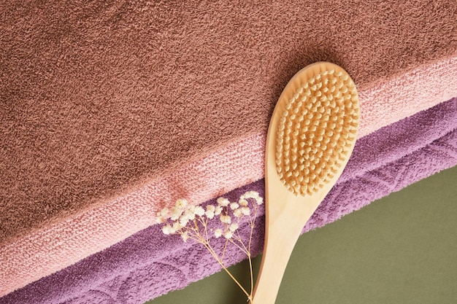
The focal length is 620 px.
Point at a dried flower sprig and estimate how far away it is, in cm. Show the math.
Pixel: (223, 221)
Edge pixels: (158, 213), (251, 233)
Size in pixels = √((251 - 158)² + (233 - 213)²) = 95 px
True size ≈ 7.9 cm
Distance = focal length × true size / size in pixels = 620 × 7.9 / 95 = 51.6 cm
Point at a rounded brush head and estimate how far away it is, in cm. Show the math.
Pixel: (316, 128)
Edge pixels: (297, 194), (335, 65)
Size in pixels = √((335 - 297)² + (194 - 65)²) = 134 px
True size ≈ 10.7 cm
Distance = focal length × true size / size in pixels = 620 × 10.7 / 134 = 49.5 cm
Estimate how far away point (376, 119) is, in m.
0.517
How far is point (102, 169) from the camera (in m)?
0.488
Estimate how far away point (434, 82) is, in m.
0.514
